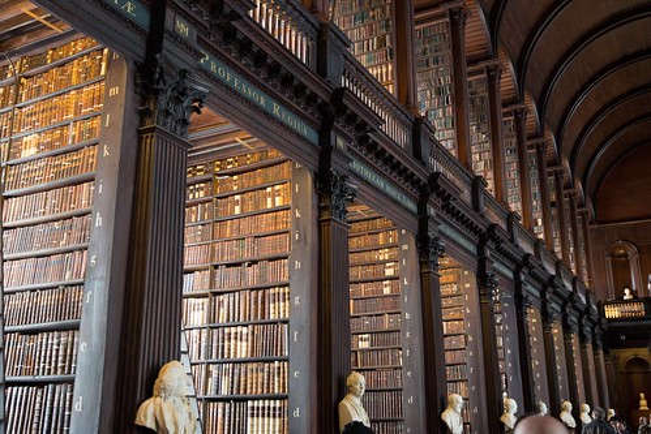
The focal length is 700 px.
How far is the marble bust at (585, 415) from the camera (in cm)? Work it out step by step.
Endpoints: (584, 403), (586, 424)
True size ≈ 40.1 cm
Size in the image = √((586 − 584)² + (424 − 403)²) = 21 px
Distance from the camera = focal length × true size ÷ size in the image = 700 × 40.1 ÷ 21 = 1336.7 cm
